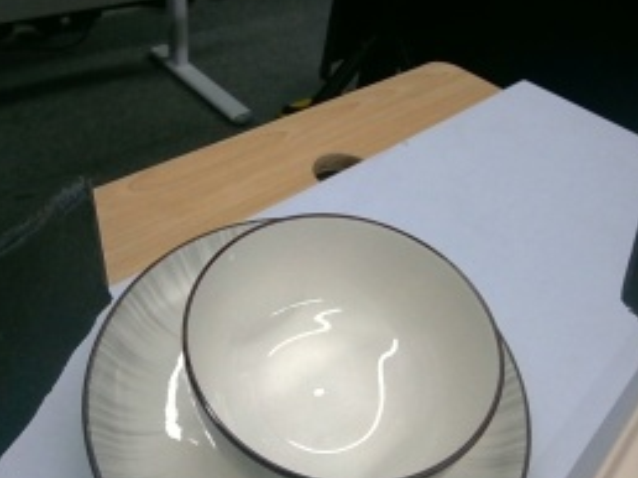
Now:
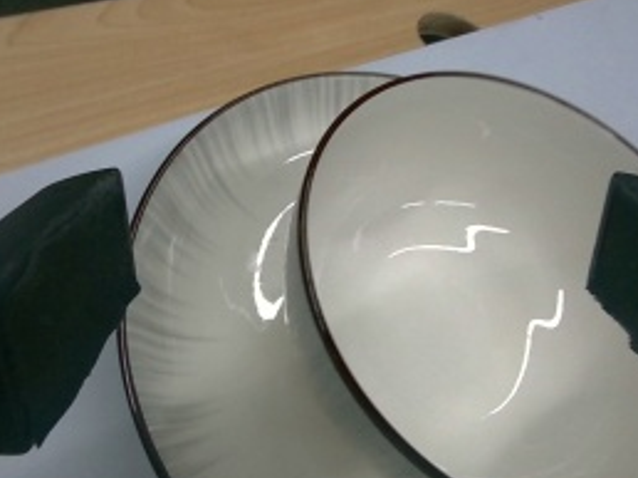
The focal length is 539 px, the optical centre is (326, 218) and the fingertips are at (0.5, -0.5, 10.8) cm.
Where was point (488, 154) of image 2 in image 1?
[331, 263]
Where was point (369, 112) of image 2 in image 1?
[236, 252]
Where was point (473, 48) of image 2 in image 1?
[352, 179]
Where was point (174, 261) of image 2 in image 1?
[121, 379]
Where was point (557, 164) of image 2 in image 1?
[381, 261]
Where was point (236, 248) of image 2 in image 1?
[167, 364]
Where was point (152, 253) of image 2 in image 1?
[103, 375]
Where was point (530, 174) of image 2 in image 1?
[367, 271]
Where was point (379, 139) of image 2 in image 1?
[249, 269]
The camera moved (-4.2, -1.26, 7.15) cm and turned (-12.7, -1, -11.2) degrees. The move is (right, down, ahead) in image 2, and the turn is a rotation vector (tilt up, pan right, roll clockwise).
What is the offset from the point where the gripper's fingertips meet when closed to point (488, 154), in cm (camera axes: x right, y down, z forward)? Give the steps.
Same point in image 1: (331, 263)
Lens distortion: small
Without the rotation = (331, 263) rotated by (12.7, 1, 11.2) degrees = (343, 145)
Parallax in x = 343 − 488 = -145 px
Pixels from centre = 343 − 326 = 17 px
Depth = (focal length × move right − pixels from centre × move ahead) / parallax = (539 × (-4.2) − 17 × 7.15) / (-145) = (-2263.8 − 121.55) / (-145) = -2385.35 / (-145) = 16.5 cm
Right of the camera = (x − centre x) × depth / focal length = (488 − 326) × 16.5 / 539 = 5.0 cm
Down from the camera = (y − centre y) × depth / focal length = (154 − 218) × 16.5 / 539 = -2.0 cm
From the fingertips = (right, down, depth) − fingertips = (5.0, -2.0, 16.5) − (0.5, -0.5, 10.8) = (4.5, -1.5, 5.7) cm
Would closing now pinch that exact spot? no
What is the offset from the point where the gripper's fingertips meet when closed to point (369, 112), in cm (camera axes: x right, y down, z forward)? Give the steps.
Same point in image 1: (236, 252)
Lens distortion: small
Without the rotation = (236, 252) rotated by (12.7, 1, 11.2) degrees = (251, 115)
Parallax in x = 251 − 369 = -118 px
Pixels from centre = 251 − 326 = -75 px
Depth = (focal length × move right − pixels from centre × move ahead) / parallax = (539 × (-4.2) − (-75) × 7.15) / (-118) = (-2263.8 − (-536.25)) / (-118) = -1727.55 / (-118) = 14.6 cm
Right of the camera = (x − centre x) × depth / focal length = (369 − 326) × 14.6 / 539 = 1.2 cm
Down from the camera = (y − centre y) × depth / focal length = (112 − 218) × 14.6 / 539 = -2.9 cm
From the fingertips = (right, down, depth) − fingertips = (1.2, -2.9, 14.6) − (0.5, -0.5, 10.8) = (0.7, -2.4, 3.8) cm
Would closing now pinch that exact spot? no
